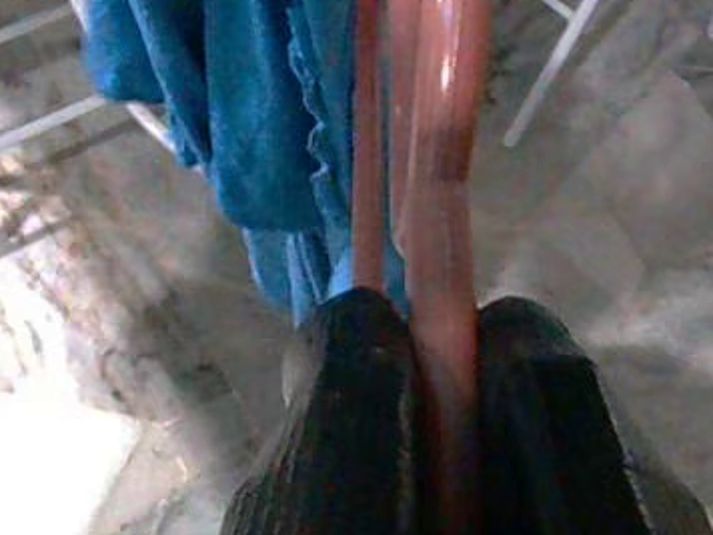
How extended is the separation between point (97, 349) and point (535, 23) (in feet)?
2.615

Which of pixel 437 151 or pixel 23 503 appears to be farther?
pixel 23 503

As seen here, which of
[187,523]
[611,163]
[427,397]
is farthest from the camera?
[611,163]

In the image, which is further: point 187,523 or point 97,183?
point 97,183

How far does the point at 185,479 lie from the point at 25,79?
2.317 feet

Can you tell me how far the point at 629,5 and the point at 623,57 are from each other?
130mm

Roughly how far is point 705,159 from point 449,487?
110.0 centimetres

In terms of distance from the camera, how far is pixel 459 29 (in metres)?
0.084

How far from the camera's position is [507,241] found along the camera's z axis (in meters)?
0.988

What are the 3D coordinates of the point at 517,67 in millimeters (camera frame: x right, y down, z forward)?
(234, -288, 1181)

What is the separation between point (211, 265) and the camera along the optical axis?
3.261ft

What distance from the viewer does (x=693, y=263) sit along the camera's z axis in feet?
3.133

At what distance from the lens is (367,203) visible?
120mm

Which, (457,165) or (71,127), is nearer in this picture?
(457,165)

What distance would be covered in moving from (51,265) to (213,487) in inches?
14.61

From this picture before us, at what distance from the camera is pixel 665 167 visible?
3.463 ft

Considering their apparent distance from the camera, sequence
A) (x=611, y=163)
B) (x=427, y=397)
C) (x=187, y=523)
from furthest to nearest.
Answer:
(x=611, y=163)
(x=187, y=523)
(x=427, y=397)

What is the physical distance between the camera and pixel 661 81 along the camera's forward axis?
1.159 m

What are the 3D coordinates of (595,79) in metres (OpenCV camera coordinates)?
(0.344, -0.269, 1.167)

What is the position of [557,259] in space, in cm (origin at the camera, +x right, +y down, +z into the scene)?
(24.2, -0.9, 96.8)

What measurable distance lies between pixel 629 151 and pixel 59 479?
2.648 ft

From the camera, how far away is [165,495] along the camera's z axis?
82.5 cm

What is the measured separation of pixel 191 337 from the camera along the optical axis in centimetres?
93.4
